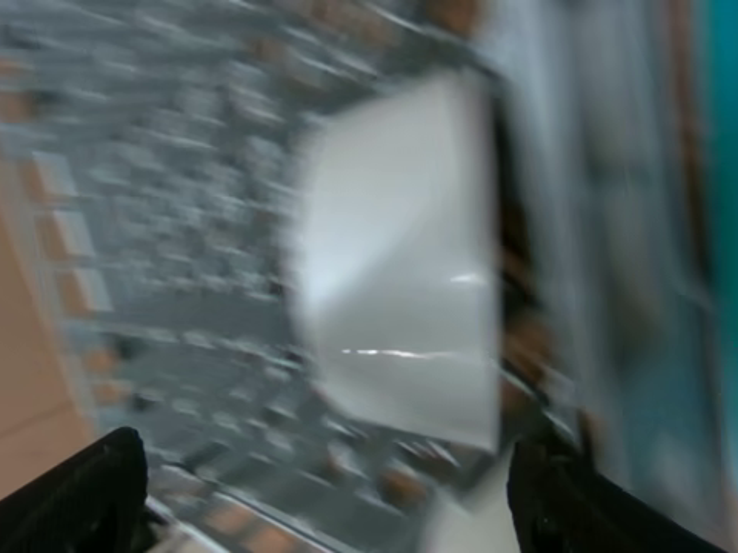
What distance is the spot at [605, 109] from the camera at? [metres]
Around 0.141 m.
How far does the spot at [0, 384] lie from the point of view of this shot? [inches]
About 21.1 in.
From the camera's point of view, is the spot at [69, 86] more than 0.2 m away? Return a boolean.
true
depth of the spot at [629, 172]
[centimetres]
Looks like 14.6 cm.
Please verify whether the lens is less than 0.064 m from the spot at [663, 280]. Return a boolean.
false
